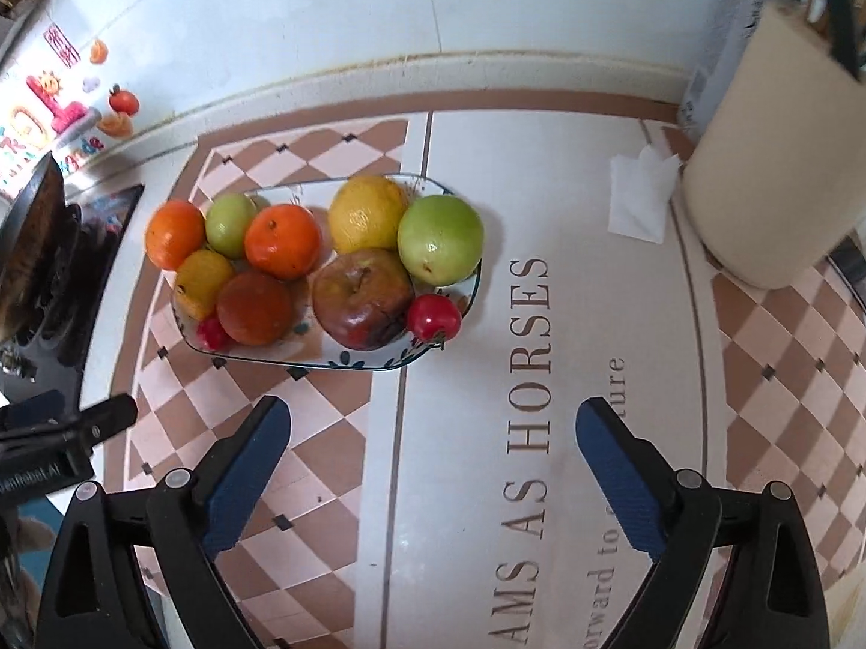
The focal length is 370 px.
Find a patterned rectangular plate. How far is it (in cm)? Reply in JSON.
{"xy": [369, 362], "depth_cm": 23.7}
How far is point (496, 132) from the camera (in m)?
0.333
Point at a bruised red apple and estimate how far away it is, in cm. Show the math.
Pixel: (364, 299)
Edges: (314, 312), (413, 288)
Size in the image = sqrt((413 - 314)^2 + (312 - 288)^2) = 102 px
True size: about 6.4 cm
Distance = focal length * true size / size in the image = 370 * 6.4 / 102 = 23.2 cm
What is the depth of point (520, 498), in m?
0.216
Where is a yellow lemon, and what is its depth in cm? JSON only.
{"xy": [369, 213], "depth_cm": 23.9}
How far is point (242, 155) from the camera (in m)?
0.384
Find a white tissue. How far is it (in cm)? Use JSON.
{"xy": [639, 195], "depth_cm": 26.5}
